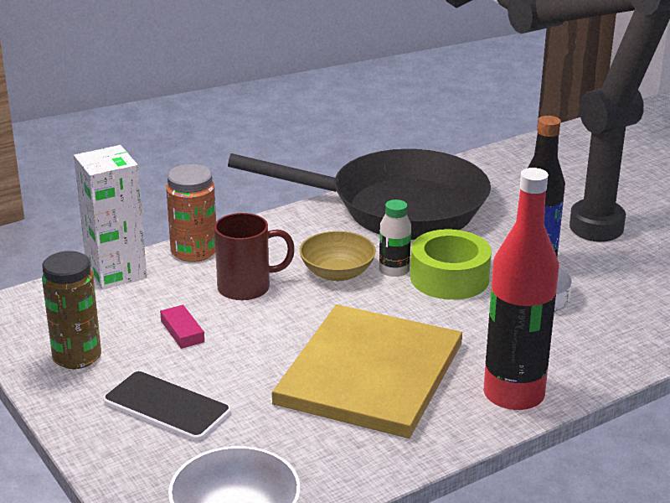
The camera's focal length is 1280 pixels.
depth of the bottle @ (522,303)
(in m) No need to be exact.
1.5
Check whether the jar @ (71,309) measures more than 0.1 m from side to side. Yes or no?
No.
